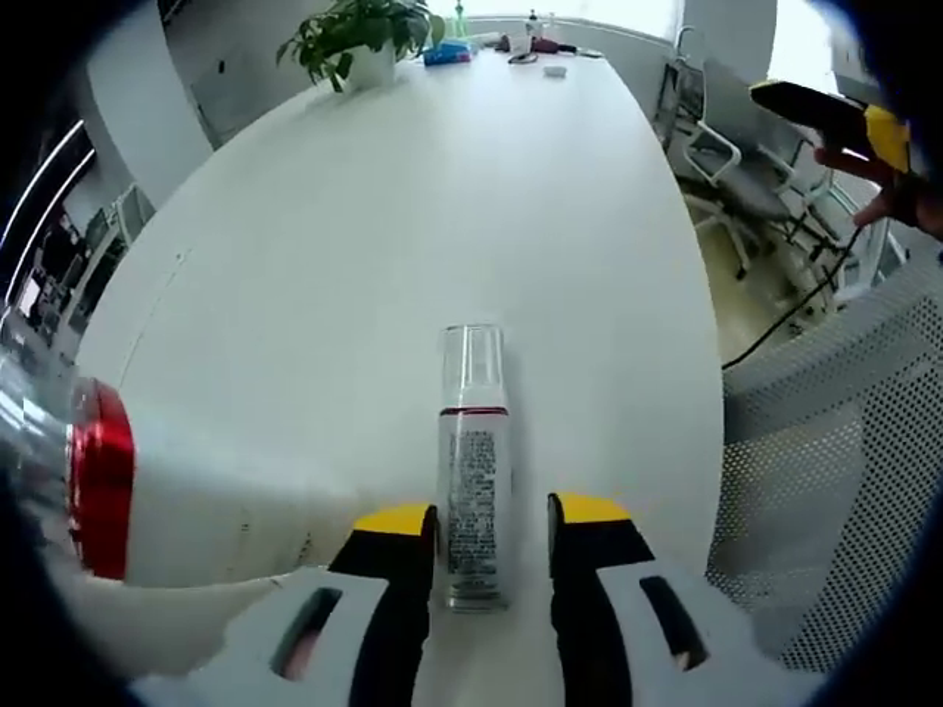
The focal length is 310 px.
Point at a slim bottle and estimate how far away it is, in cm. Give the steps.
Location: (473, 420)
Edge pixels: (439, 467), (510, 467)
Size in pixels = 510 - 439 = 71 px
True size ~ 2.6 cm
Depth = focal length * true size / size in pixels = 310 * 2.6 / 71 = 11.4 cm
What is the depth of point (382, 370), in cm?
16.4
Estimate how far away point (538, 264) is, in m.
0.190
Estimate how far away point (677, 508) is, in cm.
11.6
